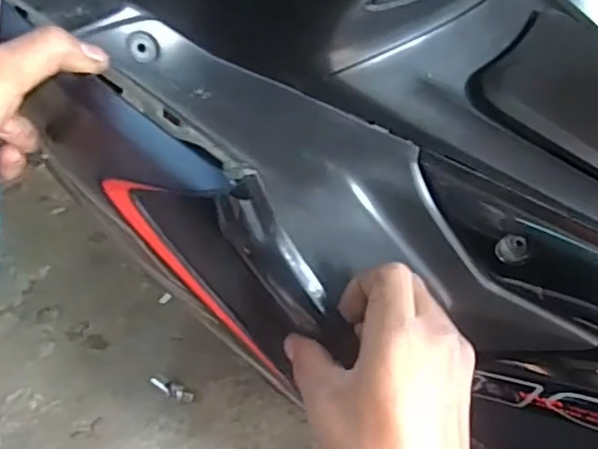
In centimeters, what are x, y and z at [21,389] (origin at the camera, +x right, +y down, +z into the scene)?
(-39.8, 24.5, 106.2)

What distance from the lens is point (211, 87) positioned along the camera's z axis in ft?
1.35

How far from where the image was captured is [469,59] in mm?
411

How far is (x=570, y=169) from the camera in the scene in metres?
0.38

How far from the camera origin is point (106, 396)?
40.72 inches

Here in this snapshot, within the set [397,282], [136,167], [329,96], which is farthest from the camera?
[329,96]

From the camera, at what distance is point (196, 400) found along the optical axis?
3.252 feet

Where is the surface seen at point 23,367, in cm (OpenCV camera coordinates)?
(-40.5, 21.8, 108.5)

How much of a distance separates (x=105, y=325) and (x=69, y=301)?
0.09 meters

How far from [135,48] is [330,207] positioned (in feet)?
0.50

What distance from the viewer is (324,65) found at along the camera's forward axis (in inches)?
15.40

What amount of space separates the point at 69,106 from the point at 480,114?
0.24 m

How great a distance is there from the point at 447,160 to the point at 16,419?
2.856 feet

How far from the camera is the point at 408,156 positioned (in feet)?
1.27

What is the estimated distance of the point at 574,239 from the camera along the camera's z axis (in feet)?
1.23

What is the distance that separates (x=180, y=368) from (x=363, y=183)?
715mm

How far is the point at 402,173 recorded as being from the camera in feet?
1.27

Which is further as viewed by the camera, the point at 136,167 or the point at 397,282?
the point at 136,167

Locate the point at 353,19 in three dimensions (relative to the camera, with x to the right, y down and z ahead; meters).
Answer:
(0.036, -0.127, 0.375)

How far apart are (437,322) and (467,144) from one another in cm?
14.7

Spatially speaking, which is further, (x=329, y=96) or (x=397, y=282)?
(x=329, y=96)

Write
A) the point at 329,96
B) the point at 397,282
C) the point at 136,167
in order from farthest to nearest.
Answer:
the point at 329,96, the point at 136,167, the point at 397,282
